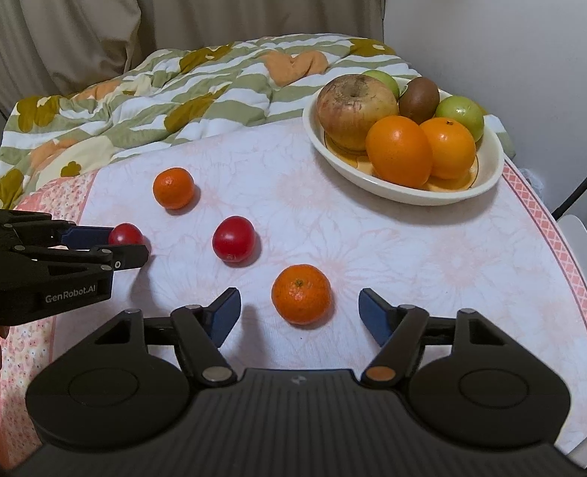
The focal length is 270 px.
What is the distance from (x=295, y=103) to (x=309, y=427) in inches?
28.68

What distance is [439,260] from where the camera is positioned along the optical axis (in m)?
0.19

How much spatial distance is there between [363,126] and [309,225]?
9.1 centimetres

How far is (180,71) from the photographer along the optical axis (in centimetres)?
84.9

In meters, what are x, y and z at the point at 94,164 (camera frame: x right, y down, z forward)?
(-0.528, -0.188, 0.582)

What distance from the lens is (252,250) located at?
0.19m

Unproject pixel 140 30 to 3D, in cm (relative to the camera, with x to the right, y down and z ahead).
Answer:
(-71.3, -94.5, 86.9)

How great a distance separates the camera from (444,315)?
0.17 meters

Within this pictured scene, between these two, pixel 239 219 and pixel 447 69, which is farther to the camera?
pixel 447 69

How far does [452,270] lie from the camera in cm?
18.2

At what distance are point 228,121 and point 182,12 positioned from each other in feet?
3.05

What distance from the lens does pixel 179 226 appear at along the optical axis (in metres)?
0.22

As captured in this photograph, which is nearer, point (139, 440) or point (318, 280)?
point (139, 440)

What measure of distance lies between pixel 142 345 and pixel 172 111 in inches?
30.16

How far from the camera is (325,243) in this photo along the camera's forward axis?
8.02 inches

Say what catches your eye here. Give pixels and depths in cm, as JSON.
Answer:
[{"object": "cream bowl", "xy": [492, 173], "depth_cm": 19.4}, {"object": "bruised apple", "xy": [356, 110], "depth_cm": 20.3}, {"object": "small mandarin", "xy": [301, 293], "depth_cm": 15.5}]

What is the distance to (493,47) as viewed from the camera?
49.6cm

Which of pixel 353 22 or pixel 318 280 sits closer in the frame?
pixel 318 280
